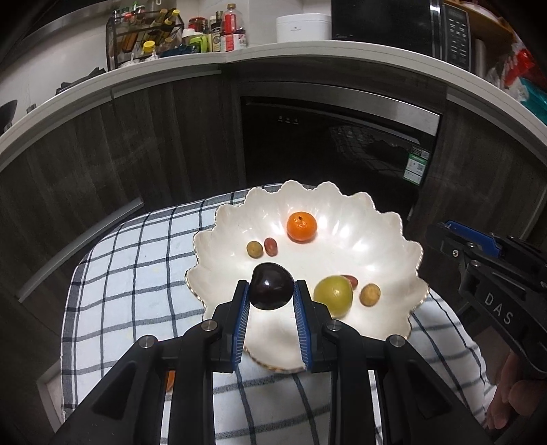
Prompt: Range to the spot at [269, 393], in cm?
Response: I'd say 17.2 cm.

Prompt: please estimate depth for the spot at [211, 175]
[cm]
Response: Somewhere near 72.8 cm.

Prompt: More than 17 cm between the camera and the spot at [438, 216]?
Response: yes

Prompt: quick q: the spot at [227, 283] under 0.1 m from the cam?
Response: no

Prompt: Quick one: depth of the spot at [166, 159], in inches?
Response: 22.0 in, roughly.

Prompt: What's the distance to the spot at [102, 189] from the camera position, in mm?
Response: Roughly 434 mm from the viewpoint.

